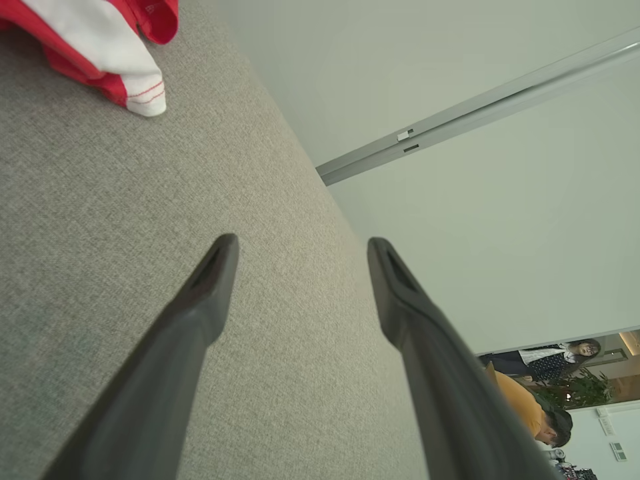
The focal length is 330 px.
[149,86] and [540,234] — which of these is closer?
[149,86]

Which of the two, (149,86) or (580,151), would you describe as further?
(580,151)

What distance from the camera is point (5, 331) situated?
4.03 inches

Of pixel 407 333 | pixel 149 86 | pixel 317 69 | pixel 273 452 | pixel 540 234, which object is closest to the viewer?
pixel 407 333

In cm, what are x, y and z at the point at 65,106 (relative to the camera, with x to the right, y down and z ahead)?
(-11.8, -6.2, 13.7)

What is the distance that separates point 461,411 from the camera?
6.4 cm

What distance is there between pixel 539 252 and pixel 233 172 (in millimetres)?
856

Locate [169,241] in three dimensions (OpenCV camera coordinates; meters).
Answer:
(-0.083, 0.001, 0.172)

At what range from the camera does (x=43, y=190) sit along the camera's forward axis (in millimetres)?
122

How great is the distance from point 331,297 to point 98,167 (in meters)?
0.24

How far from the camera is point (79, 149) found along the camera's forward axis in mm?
139

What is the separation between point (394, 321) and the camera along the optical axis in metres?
0.09

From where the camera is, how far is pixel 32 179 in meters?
0.12

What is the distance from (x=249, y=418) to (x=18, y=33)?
229 millimetres

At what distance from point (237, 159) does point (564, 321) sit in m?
1.08

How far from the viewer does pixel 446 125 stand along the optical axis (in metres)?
0.67

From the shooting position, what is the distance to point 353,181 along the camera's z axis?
2.552 feet

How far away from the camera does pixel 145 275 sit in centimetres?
15.5

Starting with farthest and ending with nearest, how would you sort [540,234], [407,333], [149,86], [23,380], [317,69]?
[540,234]
[317,69]
[149,86]
[23,380]
[407,333]

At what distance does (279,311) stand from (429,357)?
0.602 feet

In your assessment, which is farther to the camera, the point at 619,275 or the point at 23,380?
the point at 619,275

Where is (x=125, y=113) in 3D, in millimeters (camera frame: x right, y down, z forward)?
(-106, -70, 166)

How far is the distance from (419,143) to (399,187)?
11.8 centimetres
